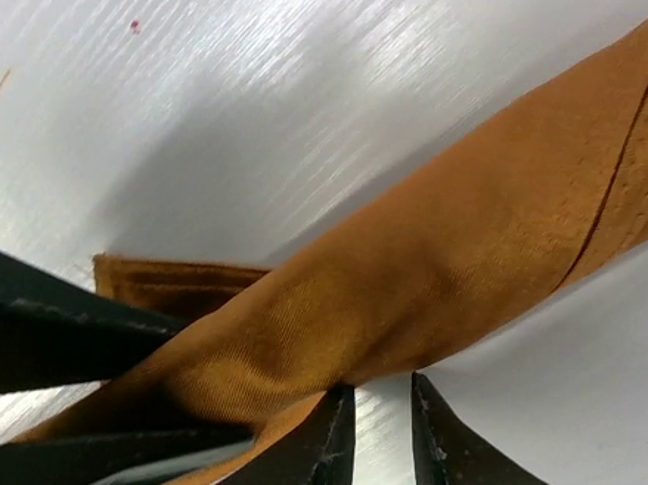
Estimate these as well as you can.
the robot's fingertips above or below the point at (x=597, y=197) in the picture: below
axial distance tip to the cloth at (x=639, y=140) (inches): 0.7
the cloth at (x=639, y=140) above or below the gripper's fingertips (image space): above
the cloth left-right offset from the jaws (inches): right 2.1
